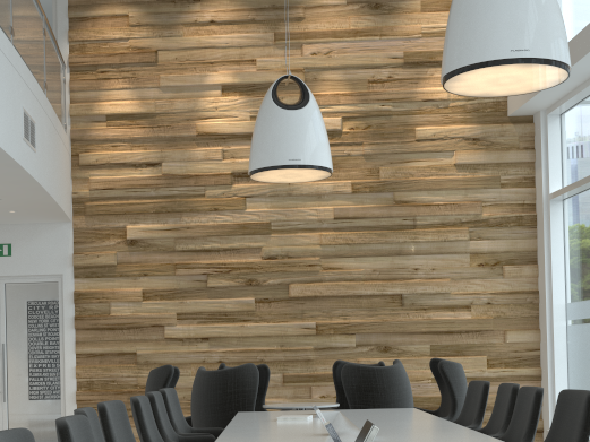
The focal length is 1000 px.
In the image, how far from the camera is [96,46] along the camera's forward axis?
13.8 meters

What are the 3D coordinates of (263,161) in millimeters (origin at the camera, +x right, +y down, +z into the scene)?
(-323, -597, 10275)

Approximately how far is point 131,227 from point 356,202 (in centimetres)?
300

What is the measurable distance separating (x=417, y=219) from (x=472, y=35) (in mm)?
6535

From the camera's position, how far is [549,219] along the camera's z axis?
13.1 m

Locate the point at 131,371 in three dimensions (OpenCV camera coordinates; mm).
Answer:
(-2174, 1998, 13190)

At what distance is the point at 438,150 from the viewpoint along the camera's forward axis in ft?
44.3

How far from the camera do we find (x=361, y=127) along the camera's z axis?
13589mm

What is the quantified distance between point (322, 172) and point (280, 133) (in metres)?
0.60

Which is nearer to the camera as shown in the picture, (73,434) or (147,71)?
(73,434)

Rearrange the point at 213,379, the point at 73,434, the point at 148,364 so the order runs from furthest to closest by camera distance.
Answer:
the point at 148,364 > the point at 213,379 > the point at 73,434

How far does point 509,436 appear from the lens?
6.49 meters

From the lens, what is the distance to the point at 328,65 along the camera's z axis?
13677 mm

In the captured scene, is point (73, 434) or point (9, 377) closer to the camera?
point (73, 434)

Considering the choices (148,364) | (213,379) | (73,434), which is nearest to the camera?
(73,434)

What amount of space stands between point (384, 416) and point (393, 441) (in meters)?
2.18

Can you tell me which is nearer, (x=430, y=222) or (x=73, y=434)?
(x=73, y=434)

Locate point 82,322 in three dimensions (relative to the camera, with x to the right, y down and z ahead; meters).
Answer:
(-2.85, 1.35, 13.28)

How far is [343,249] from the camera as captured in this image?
1335cm

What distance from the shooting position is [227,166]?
13.5m

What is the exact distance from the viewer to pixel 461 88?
24.3 ft

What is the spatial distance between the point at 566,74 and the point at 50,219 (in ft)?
26.3

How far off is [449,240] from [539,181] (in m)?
1.36
